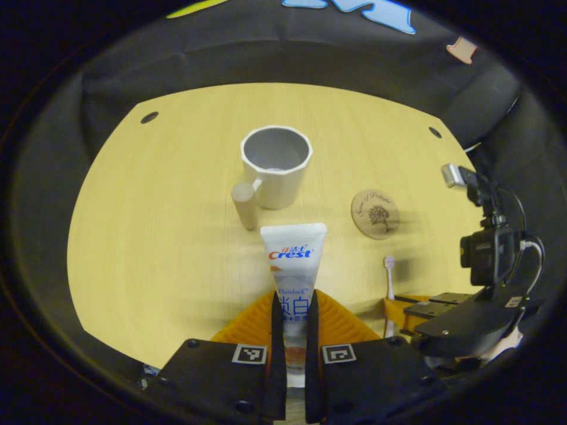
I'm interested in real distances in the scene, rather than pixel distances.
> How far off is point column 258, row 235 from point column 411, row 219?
~28.8 centimetres
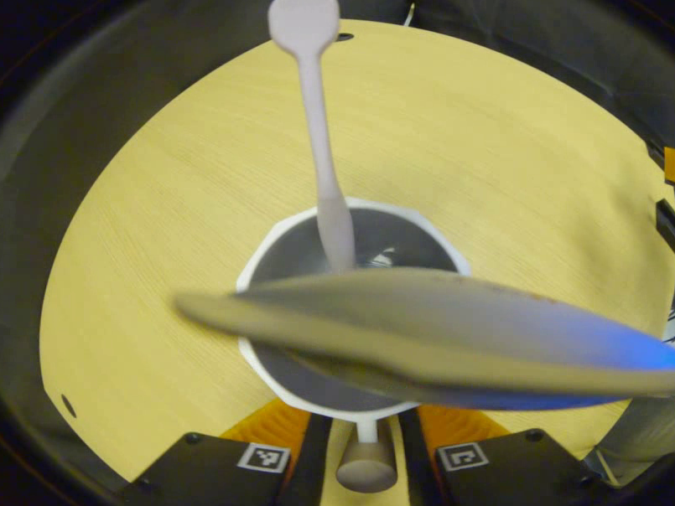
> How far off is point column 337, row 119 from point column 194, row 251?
~22.4 centimetres
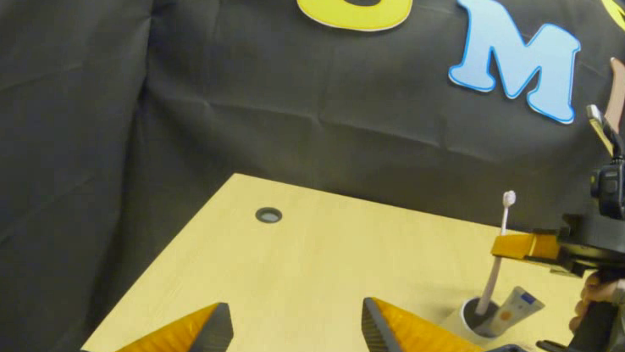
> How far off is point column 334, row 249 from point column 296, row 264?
~8.5 centimetres
